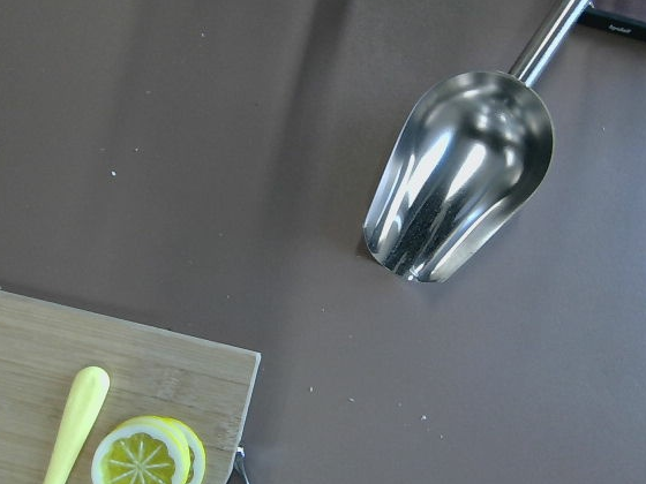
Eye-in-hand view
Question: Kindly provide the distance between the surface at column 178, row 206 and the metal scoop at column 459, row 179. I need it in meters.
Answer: 0.196 m

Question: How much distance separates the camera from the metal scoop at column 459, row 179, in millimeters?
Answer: 356 mm

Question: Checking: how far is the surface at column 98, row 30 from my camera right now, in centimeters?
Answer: 39.1 cm

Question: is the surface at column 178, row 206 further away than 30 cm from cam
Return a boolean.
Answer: true

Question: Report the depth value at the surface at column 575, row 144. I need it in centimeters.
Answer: 38.5 cm

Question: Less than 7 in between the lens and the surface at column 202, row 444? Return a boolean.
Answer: false

